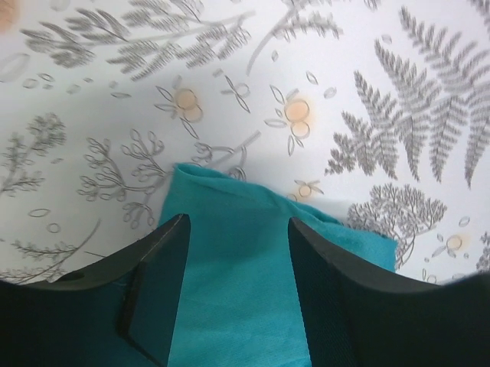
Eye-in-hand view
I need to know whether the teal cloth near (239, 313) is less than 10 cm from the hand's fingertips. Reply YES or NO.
YES
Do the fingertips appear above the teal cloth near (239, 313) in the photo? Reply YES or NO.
YES
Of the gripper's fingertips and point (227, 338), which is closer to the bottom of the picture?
point (227, 338)
